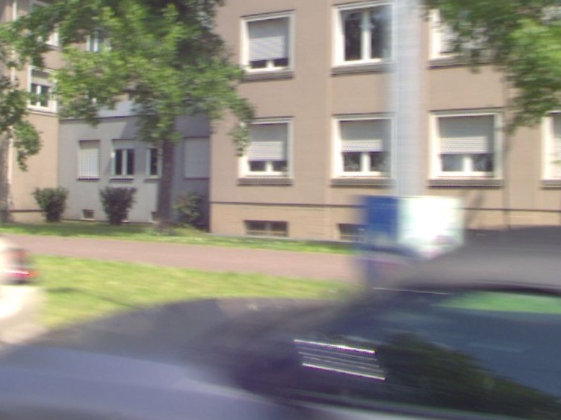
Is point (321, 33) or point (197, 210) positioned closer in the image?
point (321, 33)

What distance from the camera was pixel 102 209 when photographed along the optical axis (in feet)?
102

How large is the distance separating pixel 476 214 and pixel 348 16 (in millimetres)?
9035

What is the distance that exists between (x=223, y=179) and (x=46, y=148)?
10.1 metres

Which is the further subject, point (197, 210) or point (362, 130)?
point (197, 210)

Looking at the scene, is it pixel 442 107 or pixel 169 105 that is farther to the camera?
pixel 442 107

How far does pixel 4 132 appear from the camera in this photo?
2605 centimetres

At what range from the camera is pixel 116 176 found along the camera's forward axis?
3093cm

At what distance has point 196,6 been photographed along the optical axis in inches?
760

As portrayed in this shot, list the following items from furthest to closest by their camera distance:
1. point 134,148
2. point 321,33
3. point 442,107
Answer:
point 134,148
point 321,33
point 442,107

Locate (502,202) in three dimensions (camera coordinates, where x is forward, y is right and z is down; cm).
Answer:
(2189, 649, -24)

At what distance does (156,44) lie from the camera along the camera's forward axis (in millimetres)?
18152

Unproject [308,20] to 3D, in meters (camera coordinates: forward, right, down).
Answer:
(24.58, 0.92, -6.29)

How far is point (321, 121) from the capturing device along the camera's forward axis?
80.2ft

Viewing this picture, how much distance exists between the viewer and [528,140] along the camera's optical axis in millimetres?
21516

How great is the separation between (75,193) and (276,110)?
1157cm

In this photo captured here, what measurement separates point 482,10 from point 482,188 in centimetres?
907

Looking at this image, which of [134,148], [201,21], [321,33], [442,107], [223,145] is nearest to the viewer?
[201,21]

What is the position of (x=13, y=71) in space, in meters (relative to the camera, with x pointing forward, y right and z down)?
(29.46, -11.34, -5.65)

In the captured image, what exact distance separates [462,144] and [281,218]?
6.52m

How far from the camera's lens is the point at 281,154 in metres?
25.3

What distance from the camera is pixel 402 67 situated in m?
4.91

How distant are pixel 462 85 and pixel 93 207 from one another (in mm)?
16849
